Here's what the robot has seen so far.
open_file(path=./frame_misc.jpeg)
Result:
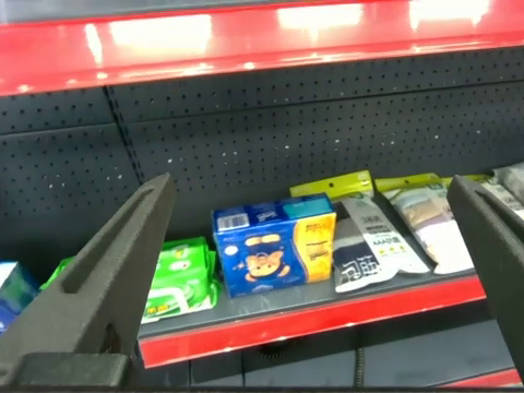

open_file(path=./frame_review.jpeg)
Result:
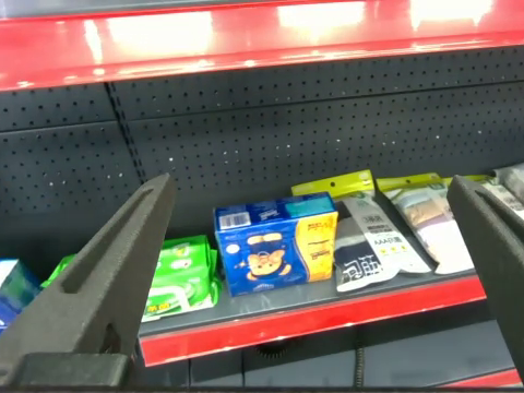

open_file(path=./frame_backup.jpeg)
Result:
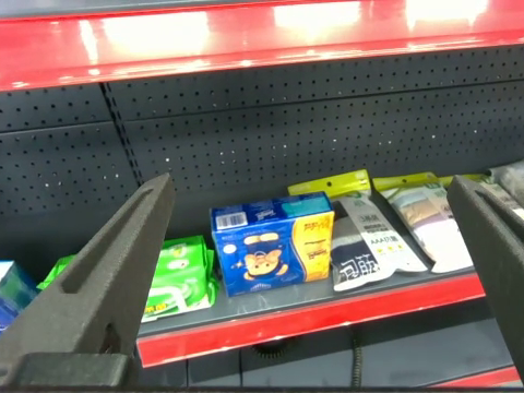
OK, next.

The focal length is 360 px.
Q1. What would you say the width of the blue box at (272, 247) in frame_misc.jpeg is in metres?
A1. 0.155 m

